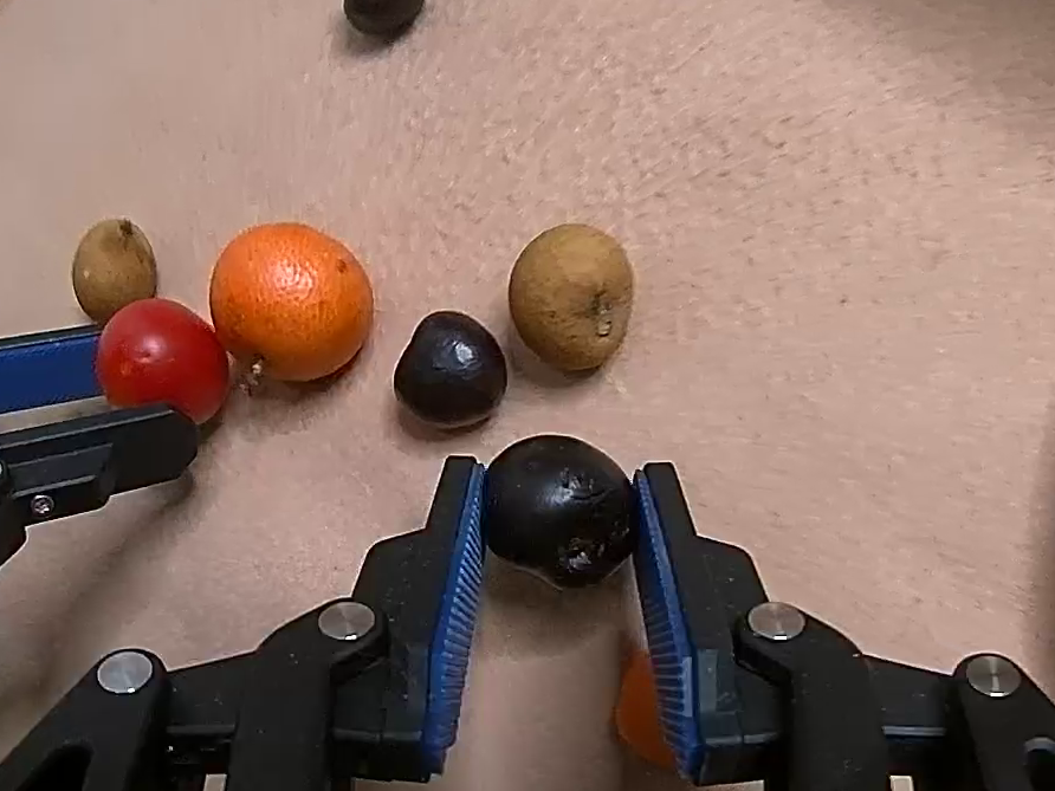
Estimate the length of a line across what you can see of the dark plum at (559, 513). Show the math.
Physical span: about 2.6 cm
Endpoints: (559, 435), (559, 587)
Span in pixels = 587 - 435 = 152 px
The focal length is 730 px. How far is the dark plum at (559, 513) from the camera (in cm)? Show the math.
Distance from the camera = focal length * physical span / span in pixels = 730 * 2.6 / 152 = 12.5 cm
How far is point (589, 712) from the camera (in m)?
0.14
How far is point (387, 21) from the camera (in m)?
0.19
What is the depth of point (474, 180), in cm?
17.7
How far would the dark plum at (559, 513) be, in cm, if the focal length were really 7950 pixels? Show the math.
Distance from the camera = focal length * physical span / span in pixels = 7950 * 2.6 / 152 = 136.0 cm
